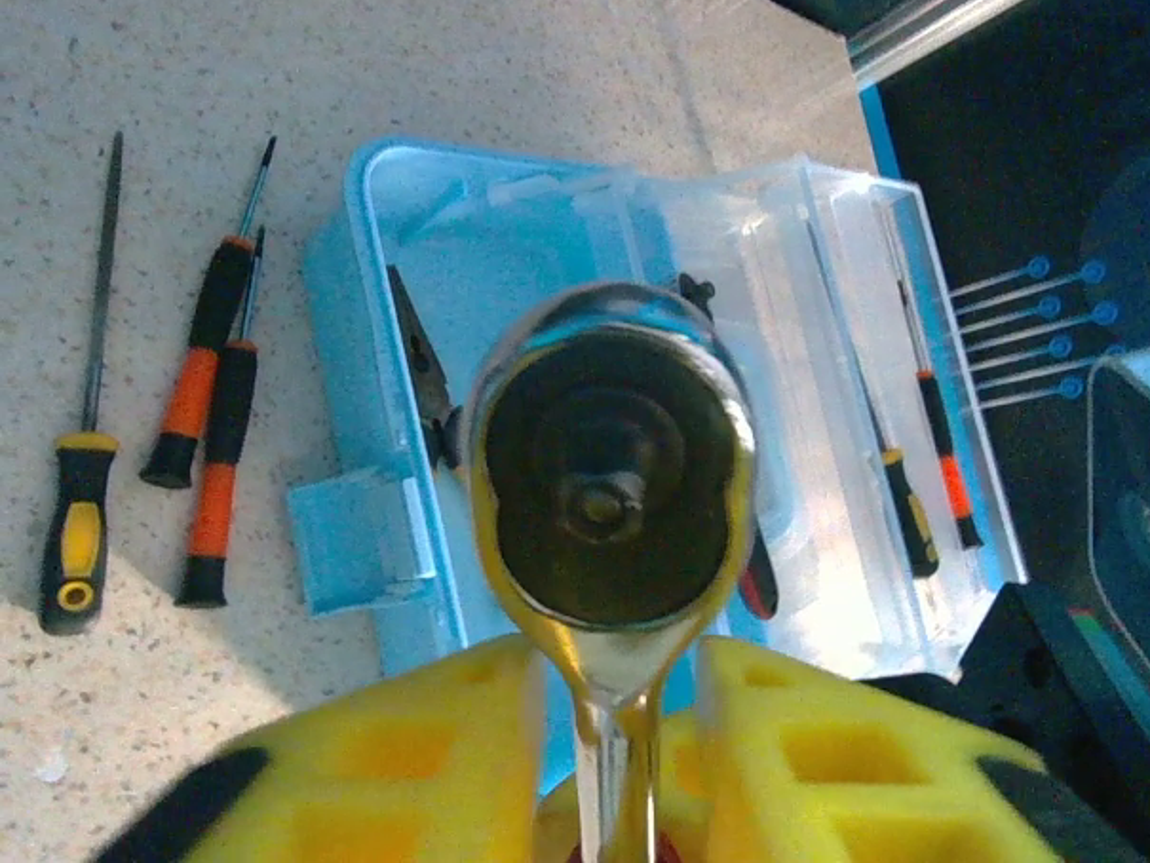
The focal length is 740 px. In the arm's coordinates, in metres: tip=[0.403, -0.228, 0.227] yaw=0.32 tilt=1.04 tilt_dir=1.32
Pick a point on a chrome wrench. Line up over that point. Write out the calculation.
Chrome wrench: at (609, 472)
Going straight down, the gripper lands at: (188, 664)
Error right in the image ≈ -0.022 m (as if seen from straight overhead; perspective puts the point's pixel right of the landing spot)
Error up in the image ≈ 0.018 m
Image right, in the arm's axes = (cos(yaw), sin(yaw)) = (cos(0.32), sin(0.32)) = (0.949, 0.315)
Image up, in the arm's axes = (-sin(yaw), cos(yaw)) = (-0.315, 0.949)
Move = error right × image right + error up × image up = -0.022 × (0.949, 0.315) + 0.018 × (-0.315, 0.949) = (-0.027, 0.010) m
Target = tip + move = (0.403, -0.228) + (-0.027, 0.010) = (0.376, -0.218) m
Distance to move = √((-0.027)² + 0.010²) = 0.029 m
Lined up before moving (within 0.02 m)? 0.029 ≥ 0.02, so no
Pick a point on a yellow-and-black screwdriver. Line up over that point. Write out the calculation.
Yellow-and-black screwdriver: at (76, 521)
Going straight down, the gripper lands at: (188, 664)
Error right in the image ≈ -0.041 m
Error up in the image ≈ 0.040 m
Image right, in the arm's axes = (cos(yaw), sin(yaw)) = (cos(0.32), sin(0.32)) = (0.949, 0.315)
Image up, in the arm's axes = (-sin(yaw), cos(yaw)) = (-0.315, 0.949)
Move = error right × image right + error up × image up = -0.041 × (0.949, 0.315) + 0.040 × (-0.315, 0.949) = (-0.052, 0.025) m
Target = tip + move = (0.403, -0.228) + (-0.052, 0.025) = (0.351, -0.203) m
Distance to move = √((-0.052)² + 0.025²) = 0.058 m
Lined up before moving (within 0.02 m)? 0.058 ≥ 0.02, so no
